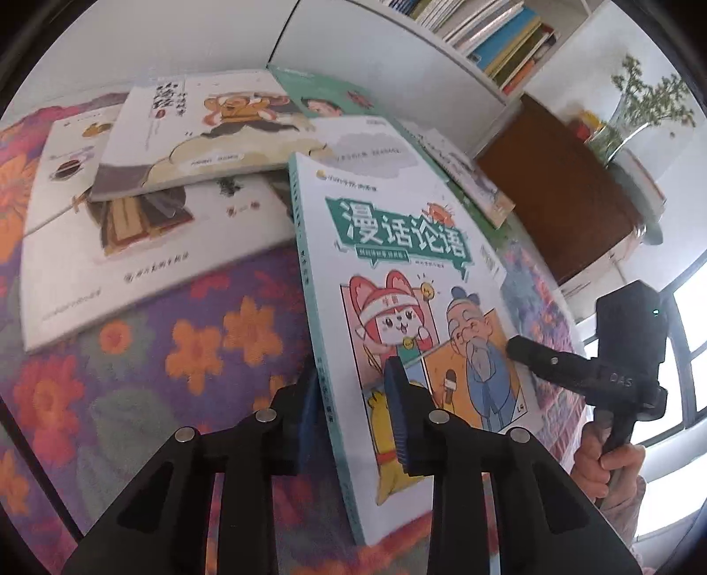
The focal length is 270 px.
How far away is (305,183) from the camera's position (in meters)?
0.154

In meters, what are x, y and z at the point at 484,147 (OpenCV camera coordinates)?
(0.328, -0.362, 0.533)

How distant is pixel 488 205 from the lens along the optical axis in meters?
0.340

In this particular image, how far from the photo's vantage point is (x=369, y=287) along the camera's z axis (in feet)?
0.472

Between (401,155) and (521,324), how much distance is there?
0.209 meters

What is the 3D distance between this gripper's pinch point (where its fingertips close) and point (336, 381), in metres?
0.018

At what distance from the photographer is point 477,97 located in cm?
40.0

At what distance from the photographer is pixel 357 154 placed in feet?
0.658

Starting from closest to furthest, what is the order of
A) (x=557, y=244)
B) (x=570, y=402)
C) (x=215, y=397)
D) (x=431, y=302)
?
(x=215, y=397) → (x=431, y=302) → (x=570, y=402) → (x=557, y=244)

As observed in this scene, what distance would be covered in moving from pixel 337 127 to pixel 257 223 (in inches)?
5.20

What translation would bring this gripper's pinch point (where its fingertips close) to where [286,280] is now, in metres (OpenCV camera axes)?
(-0.033, -0.043, 0.009)

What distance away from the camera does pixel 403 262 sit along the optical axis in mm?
166

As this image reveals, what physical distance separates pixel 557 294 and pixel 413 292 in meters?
0.424

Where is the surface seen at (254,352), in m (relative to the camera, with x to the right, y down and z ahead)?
(-0.042, 0.025, 0.113)

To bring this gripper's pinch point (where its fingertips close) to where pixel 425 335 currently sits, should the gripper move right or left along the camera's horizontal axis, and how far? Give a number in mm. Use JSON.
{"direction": "right", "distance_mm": 43}

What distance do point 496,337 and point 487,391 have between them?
48 millimetres

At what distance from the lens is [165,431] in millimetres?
77

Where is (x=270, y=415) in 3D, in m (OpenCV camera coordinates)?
(-0.025, 0.038, 0.077)

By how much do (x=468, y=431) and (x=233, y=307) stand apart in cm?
10.9

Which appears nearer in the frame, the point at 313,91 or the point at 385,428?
the point at 385,428

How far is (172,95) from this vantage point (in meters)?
0.161

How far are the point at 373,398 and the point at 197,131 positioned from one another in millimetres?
209

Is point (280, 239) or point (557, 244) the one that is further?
point (557, 244)

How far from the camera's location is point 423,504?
9.8 cm

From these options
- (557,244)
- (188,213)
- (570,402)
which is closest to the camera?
(188,213)

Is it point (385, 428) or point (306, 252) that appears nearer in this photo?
point (385, 428)

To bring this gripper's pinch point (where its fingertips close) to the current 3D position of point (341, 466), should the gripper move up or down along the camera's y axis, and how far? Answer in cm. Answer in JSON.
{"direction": "down", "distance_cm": 3.7}
